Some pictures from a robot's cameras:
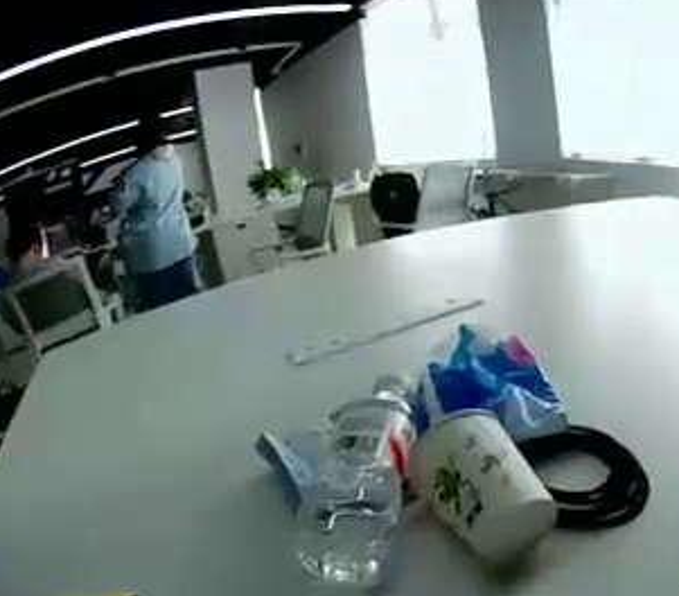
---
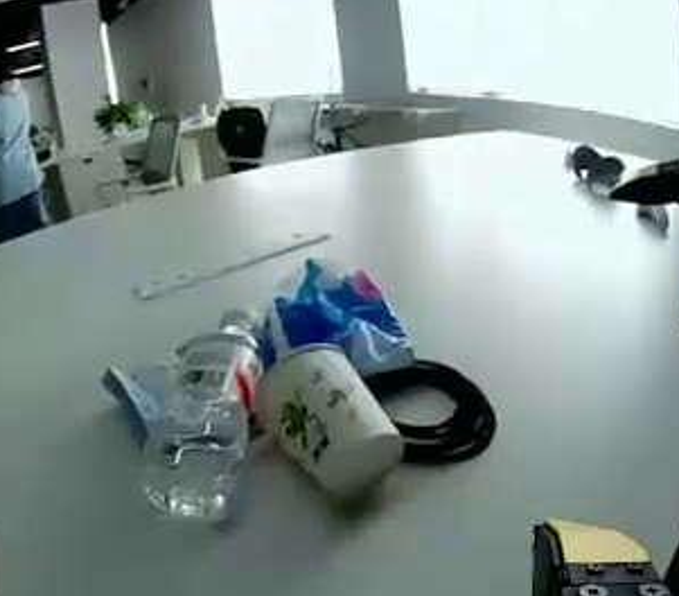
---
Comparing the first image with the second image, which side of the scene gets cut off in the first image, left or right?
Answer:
Right.
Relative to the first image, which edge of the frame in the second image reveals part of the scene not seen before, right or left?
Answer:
Right.
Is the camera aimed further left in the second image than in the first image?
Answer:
No.
